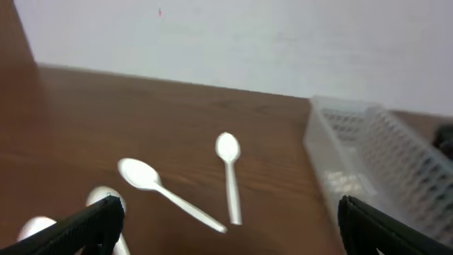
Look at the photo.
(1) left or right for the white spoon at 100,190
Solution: left
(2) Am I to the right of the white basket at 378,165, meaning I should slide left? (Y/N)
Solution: N
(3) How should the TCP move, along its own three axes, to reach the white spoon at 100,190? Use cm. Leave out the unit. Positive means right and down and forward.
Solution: (-16.4, 12.9, 15.6)
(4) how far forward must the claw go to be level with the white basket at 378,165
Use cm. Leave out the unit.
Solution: 25.1
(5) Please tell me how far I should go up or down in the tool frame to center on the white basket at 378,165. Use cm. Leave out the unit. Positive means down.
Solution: 15.7
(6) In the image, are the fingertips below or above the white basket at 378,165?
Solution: below
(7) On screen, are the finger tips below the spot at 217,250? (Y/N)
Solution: N
